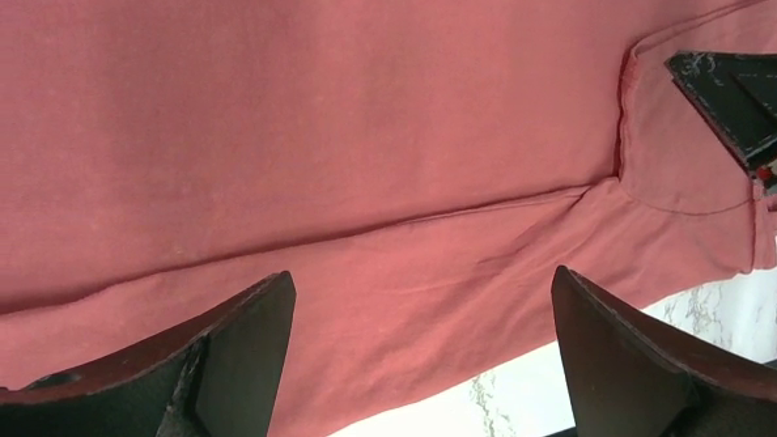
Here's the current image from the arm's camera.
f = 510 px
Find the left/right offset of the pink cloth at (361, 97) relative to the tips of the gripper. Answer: Left by 1.2 inches.
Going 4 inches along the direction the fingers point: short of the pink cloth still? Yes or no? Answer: Yes.
